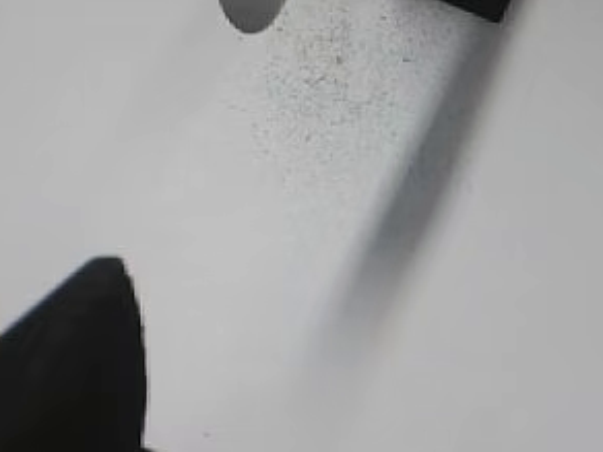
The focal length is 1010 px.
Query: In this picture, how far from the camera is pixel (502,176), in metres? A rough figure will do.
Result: around 0.35 metres
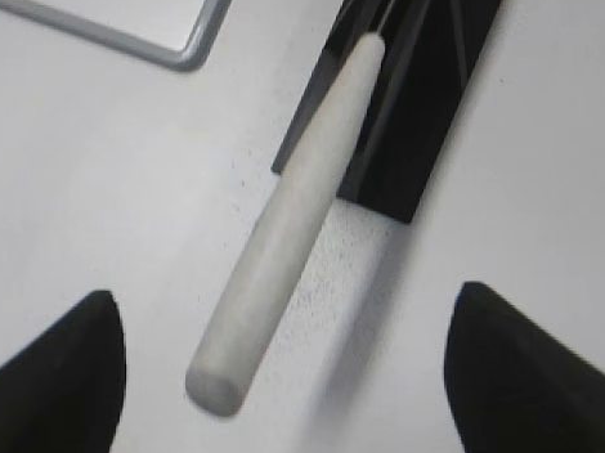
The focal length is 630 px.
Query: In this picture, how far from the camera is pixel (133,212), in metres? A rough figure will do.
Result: around 0.34 metres
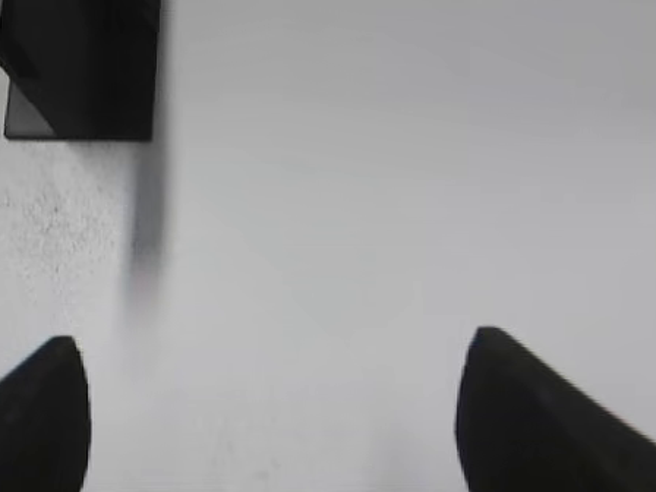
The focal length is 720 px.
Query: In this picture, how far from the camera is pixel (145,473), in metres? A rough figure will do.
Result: around 0.35 metres
